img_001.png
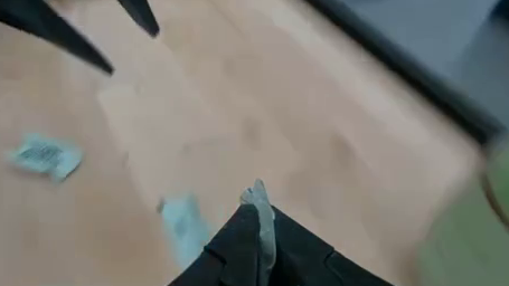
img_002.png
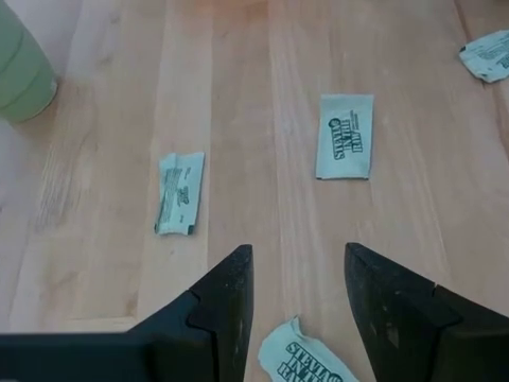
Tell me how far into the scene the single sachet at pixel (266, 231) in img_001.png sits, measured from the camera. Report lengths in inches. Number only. 3.4
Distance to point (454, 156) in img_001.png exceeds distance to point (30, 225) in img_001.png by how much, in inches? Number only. 4.1
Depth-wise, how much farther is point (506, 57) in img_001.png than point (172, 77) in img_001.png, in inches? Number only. 66.9
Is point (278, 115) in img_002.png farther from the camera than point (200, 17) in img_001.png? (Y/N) N
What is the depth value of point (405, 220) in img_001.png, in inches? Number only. 11.6
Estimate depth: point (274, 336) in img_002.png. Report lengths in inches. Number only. 7.3
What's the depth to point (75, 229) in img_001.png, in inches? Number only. 9.7
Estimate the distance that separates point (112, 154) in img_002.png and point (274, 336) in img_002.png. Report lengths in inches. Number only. 7.0
